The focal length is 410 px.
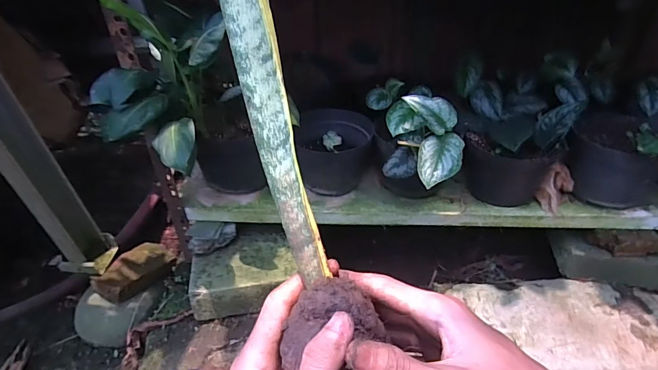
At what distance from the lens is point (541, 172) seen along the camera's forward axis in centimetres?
79.4

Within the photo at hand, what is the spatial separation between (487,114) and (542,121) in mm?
120

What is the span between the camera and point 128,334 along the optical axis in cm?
81.6

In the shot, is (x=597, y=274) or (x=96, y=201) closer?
(x=597, y=274)

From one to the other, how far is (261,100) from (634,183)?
2.655 ft

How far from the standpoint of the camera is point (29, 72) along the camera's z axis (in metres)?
1.03

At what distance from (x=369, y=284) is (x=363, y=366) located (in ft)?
0.19

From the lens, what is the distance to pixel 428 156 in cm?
62.1

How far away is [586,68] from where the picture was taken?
0.86 metres

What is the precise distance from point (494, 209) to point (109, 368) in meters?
0.84

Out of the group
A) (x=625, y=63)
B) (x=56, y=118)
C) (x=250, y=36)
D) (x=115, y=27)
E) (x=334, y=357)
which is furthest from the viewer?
(x=56, y=118)

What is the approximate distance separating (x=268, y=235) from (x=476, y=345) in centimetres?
72.0

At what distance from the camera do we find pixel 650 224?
2.617 ft

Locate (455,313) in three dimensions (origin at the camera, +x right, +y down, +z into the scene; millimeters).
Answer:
(71, 72, 230)

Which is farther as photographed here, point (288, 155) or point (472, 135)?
point (472, 135)

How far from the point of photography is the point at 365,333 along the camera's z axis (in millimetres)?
221

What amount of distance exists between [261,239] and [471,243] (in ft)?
1.76

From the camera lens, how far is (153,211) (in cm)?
109.5

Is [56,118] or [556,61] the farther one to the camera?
[56,118]

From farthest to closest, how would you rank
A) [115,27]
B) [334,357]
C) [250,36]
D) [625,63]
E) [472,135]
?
1. [625,63]
2. [472,135]
3. [115,27]
4. [250,36]
5. [334,357]

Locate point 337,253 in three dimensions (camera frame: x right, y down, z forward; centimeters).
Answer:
(2.5, 19.4, 115.7)

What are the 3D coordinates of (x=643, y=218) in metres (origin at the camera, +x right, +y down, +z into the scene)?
(0.609, 0.064, 0.793)

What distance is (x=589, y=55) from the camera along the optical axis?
0.85 metres
